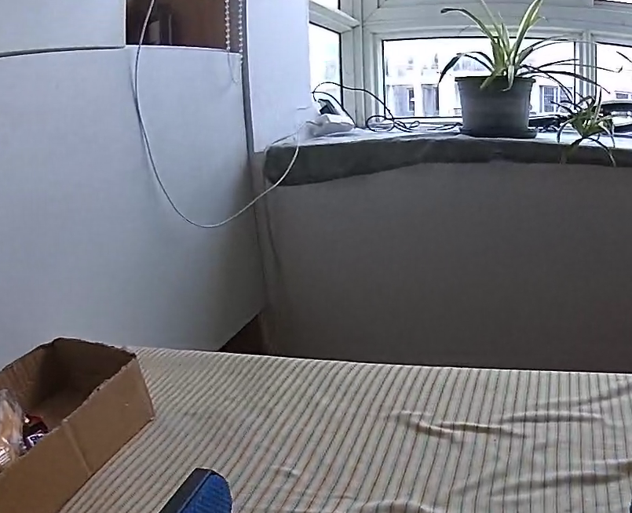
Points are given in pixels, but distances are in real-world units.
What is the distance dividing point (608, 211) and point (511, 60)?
0.324 meters

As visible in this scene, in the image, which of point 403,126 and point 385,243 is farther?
point 403,126

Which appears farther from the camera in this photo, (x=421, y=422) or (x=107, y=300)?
(x=107, y=300)

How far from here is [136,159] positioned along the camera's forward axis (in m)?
0.652

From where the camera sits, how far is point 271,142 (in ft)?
3.225

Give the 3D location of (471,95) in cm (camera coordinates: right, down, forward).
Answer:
(26.3, -29.9, 80.9)

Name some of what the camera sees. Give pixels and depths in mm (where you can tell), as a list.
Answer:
- potted plant [496,95]: 783 mm
- small dark wrapped snack [34,434]
- striped tablecloth [465,511]: 267 mm

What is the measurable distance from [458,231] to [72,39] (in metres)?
0.669

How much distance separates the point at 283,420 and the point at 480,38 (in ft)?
4.613

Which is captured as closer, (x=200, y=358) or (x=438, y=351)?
(x=200, y=358)

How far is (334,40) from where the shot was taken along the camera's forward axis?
1.450 meters

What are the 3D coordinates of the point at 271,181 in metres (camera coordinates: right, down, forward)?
(-0.087, -0.142, 0.913)

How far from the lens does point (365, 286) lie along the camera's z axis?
901mm

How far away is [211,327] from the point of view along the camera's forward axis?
0.830 m

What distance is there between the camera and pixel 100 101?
1.886 ft

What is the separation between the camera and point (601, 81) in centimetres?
127.3

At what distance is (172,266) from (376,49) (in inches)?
43.59

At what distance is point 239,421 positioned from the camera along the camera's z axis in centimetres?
40.2
